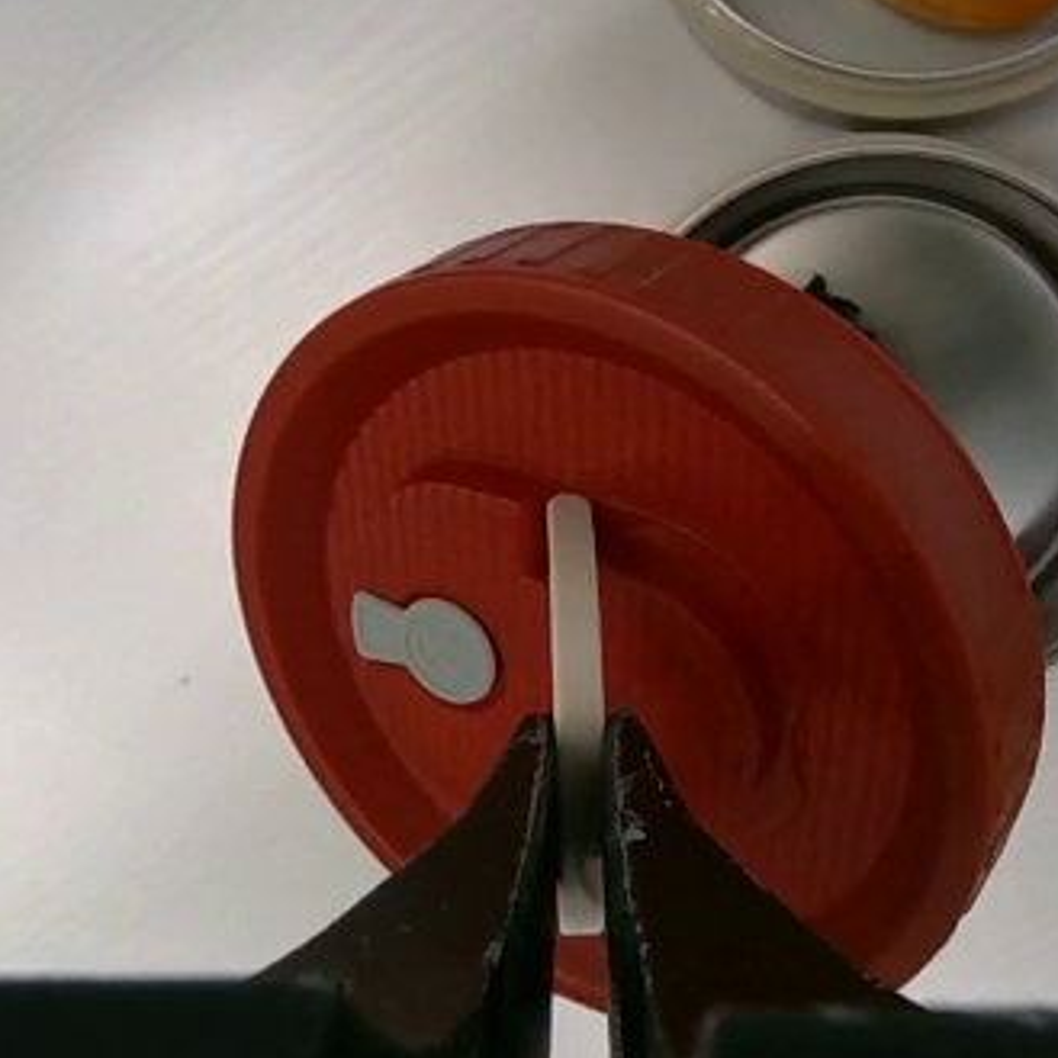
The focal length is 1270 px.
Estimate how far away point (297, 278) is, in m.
0.303
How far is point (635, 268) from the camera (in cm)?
14.2
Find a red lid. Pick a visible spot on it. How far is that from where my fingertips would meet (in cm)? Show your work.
Where the fingertips would meet: at (579, 732), depth ≈ 14.9 cm
Red lid: at (821, 615), depth ≈ 14.4 cm
Ahead = object depth - fingertip depth = 14.4 - 14.9 = -0.5 cm
Right of the fingertips ≈ 2.8 cm
Down from the fingertips ≈ -1.4 cm
Straight-line distance = √(ahead² + right² + down²) = √((-0.5)² + 2.8² + (-1.4)²) = 3.2 cm
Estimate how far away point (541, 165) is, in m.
0.288
